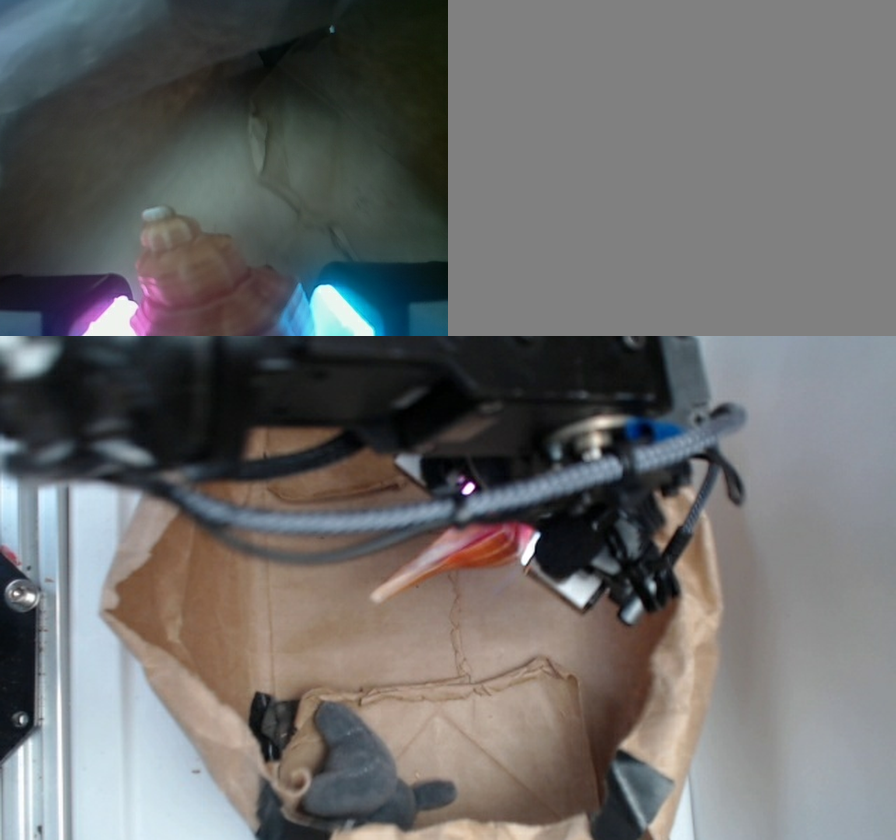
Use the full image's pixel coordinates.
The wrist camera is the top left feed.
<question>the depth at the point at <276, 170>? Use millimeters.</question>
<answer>around 148 millimeters</answer>
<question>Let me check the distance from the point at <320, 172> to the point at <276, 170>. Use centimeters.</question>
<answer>around 2.1 centimeters</answer>
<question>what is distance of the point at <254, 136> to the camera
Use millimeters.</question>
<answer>around 150 millimeters</answer>
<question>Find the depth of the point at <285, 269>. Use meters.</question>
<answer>around 0.141 meters</answer>
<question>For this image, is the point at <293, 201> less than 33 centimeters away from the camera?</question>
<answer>yes</answer>
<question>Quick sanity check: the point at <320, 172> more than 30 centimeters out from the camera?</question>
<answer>no</answer>
